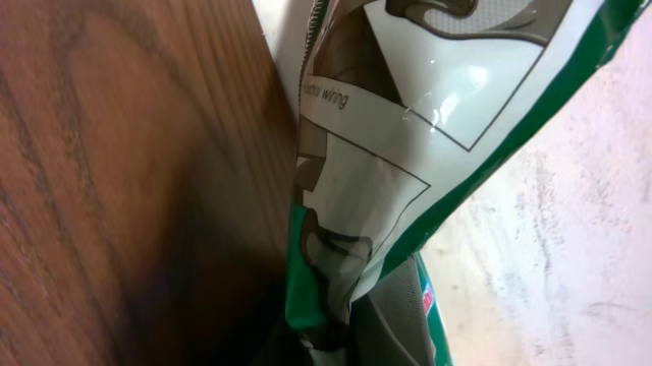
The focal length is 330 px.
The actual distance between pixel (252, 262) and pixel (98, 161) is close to 4 in.
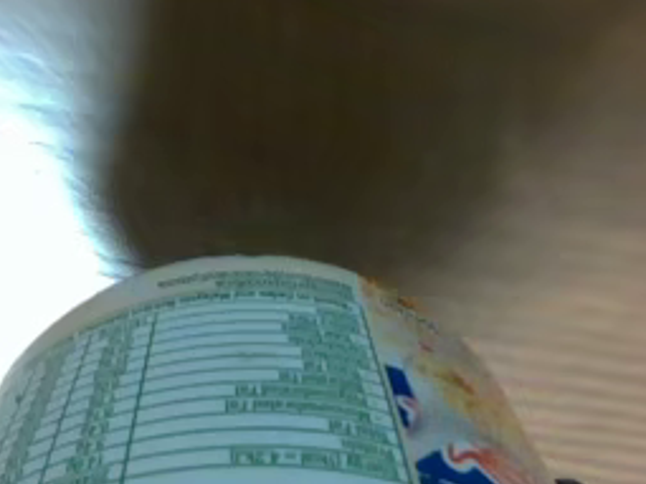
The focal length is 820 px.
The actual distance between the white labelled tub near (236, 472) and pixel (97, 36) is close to 3 in.
